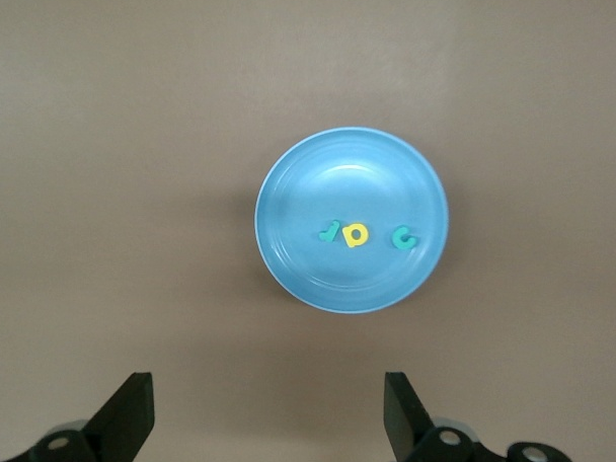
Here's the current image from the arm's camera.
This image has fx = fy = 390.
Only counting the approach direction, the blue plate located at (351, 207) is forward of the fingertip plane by 26.6 cm.
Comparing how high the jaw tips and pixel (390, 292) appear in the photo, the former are lower.
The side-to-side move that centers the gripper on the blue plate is 7.0 cm to the right.
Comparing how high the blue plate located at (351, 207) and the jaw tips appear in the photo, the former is higher.
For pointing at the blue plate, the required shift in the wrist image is up.
